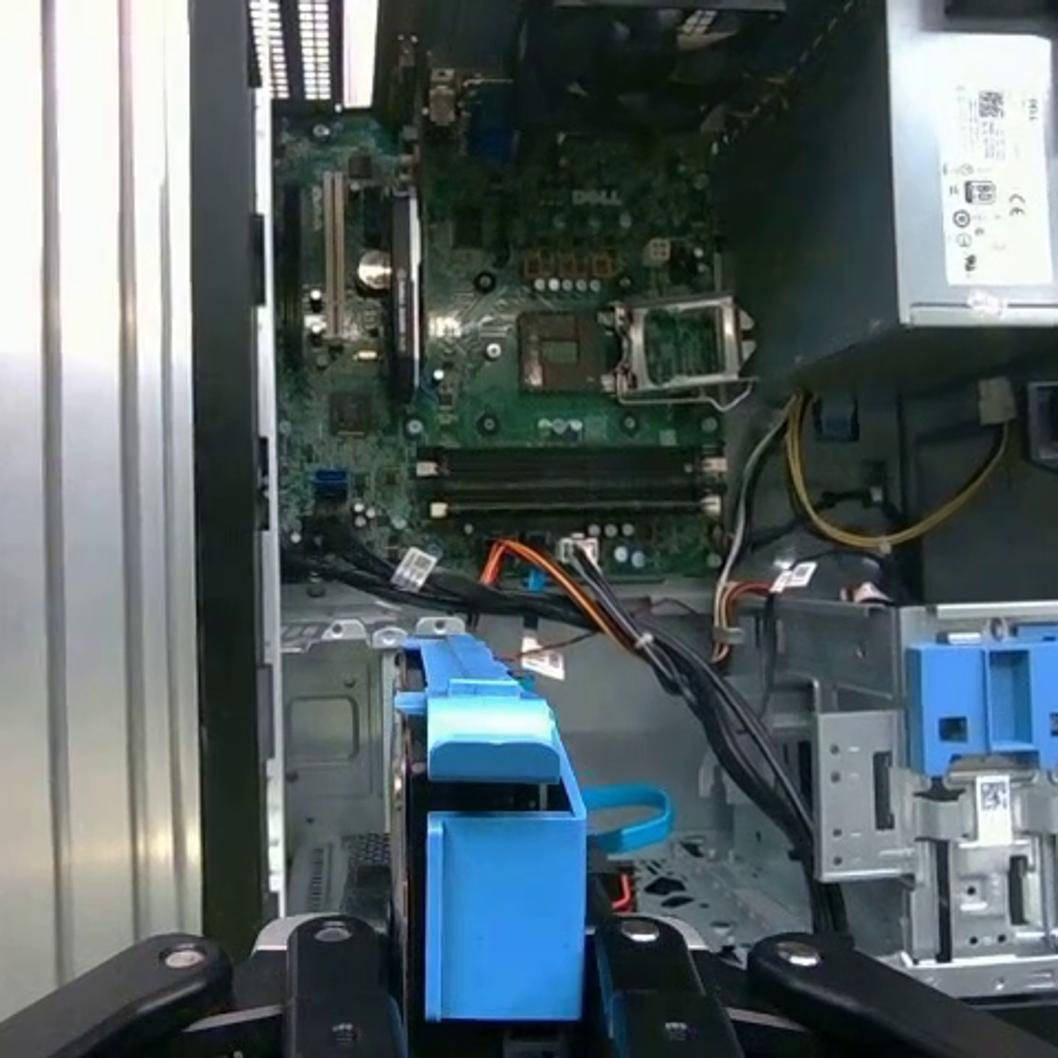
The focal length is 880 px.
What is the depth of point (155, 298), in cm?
46.4
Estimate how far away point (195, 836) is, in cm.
45.6
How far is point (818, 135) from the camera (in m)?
0.375
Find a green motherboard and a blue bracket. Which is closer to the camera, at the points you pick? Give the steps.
Green motherboard: at (510, 439), depth ~ 45.4 cm
Blue bracket: at (1028, 695), depth ~ 31.0 cm
Comparison: 31.0 < 45.4
Closer: blue bracket
